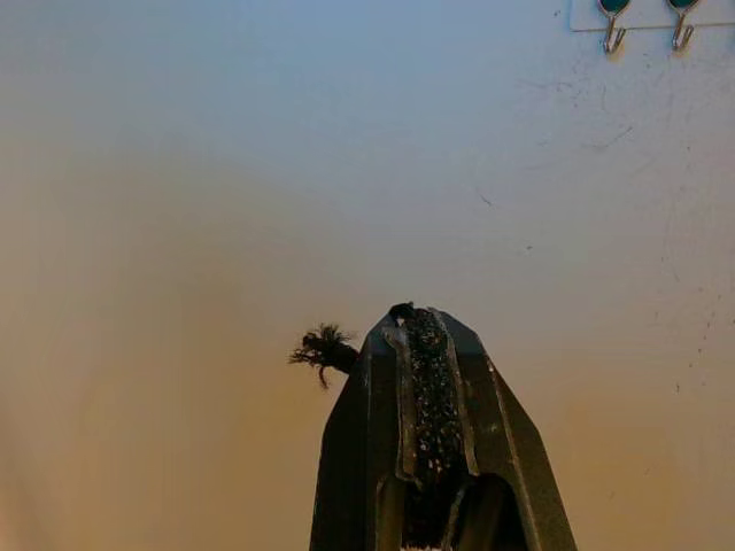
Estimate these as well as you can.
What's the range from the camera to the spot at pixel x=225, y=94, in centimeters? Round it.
It's roughly 40 centimeters from the lens.
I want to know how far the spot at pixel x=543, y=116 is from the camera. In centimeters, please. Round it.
Its depth is about 38 centimeters.
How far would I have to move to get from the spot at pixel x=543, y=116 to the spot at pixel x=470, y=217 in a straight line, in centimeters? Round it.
About 10 centimeters, straight-line.
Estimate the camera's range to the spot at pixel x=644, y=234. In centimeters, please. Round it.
The camera is 38 centimeters from the spot at pixel x=644, y=234.
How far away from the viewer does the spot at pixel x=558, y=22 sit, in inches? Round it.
It's about 14 inches away.
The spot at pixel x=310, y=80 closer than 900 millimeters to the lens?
yes
